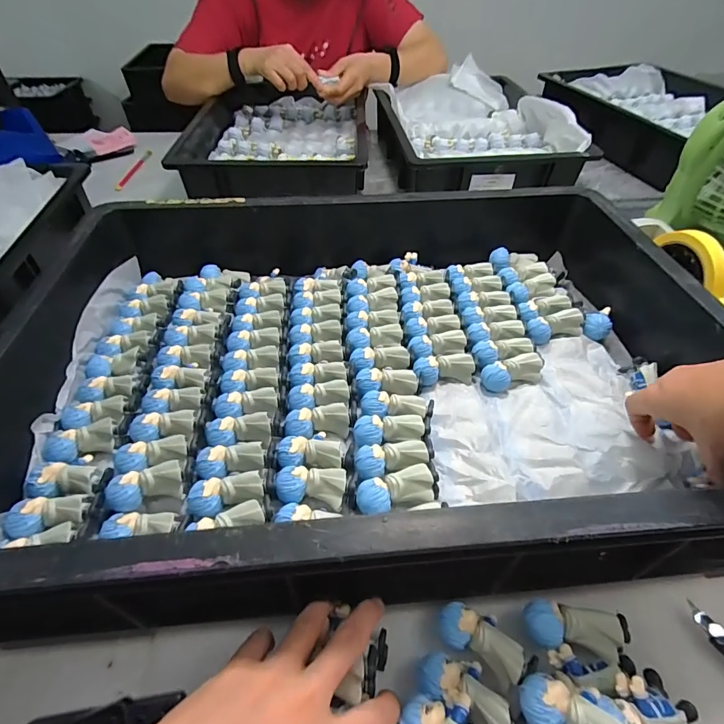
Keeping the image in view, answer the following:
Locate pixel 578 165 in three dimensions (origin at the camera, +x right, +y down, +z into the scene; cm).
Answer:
(35.1, -31.8, 65.8)

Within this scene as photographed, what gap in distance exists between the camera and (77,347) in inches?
14.76

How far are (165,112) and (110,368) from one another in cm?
173.9

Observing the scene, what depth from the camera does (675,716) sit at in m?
0.229

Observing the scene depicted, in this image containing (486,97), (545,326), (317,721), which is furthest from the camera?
(486,97)

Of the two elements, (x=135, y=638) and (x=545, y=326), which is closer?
(x=135, y=638)

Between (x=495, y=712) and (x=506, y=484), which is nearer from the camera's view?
(x=495, y=712)

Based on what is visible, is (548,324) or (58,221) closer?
(548,324)

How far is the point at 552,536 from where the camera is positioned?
0.209 metres

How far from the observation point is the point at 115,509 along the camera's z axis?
0.292 metres

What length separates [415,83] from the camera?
0.898 metres

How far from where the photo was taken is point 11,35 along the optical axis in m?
1.206

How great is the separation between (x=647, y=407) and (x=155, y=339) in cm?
43.3

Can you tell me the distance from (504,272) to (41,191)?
646mm

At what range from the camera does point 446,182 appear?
0.635 m

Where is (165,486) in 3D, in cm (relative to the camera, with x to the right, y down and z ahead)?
(-14.6, 9.2, 30.2)

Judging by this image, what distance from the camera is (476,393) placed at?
1.270 ft

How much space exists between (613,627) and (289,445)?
25.0cm

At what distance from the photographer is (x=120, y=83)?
1614 mm

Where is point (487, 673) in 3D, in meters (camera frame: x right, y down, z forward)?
(0.081, 0.199, 0.260)

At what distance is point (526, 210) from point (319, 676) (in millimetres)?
535

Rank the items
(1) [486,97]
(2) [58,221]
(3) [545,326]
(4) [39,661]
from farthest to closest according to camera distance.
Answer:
(1) [486,97]
(2) [58,221]
(3) [545,326]
(4) [39,661]

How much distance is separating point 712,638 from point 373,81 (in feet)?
3.107
